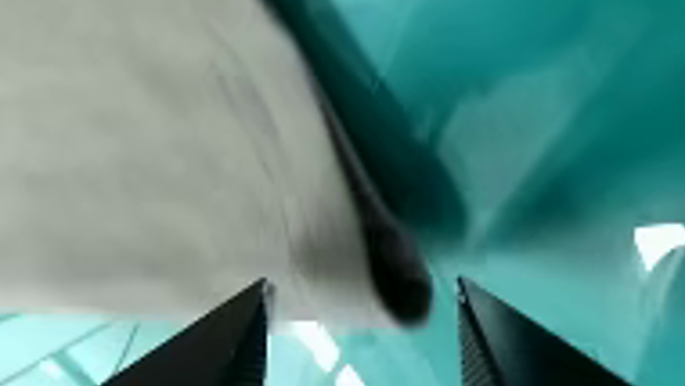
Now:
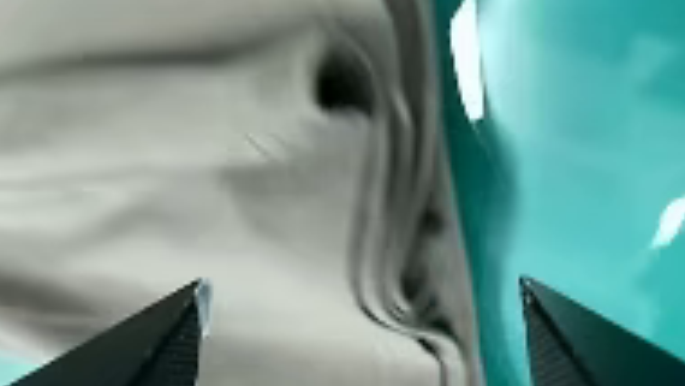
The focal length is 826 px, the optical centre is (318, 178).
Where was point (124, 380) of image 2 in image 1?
on the gripper
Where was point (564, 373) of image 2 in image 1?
on the gripper
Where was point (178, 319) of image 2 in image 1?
on the gripper
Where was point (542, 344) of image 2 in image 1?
on the gripper
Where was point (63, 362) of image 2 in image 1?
on the gripper
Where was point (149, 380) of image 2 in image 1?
on the gripper
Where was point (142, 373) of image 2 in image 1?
on the gripper
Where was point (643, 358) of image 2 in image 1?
on the gripper
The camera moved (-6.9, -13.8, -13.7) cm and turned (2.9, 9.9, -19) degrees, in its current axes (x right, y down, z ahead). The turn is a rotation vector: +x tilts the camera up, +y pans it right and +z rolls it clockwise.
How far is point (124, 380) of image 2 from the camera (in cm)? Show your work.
Same point in image 1: it moves with the camera, so can't triangulate
Depth ≈ 12.2 cm
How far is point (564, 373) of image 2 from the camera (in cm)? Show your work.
Same point in image 1: it moves with the camera, so can't triangulate
Depth ≈ 14.7 cm
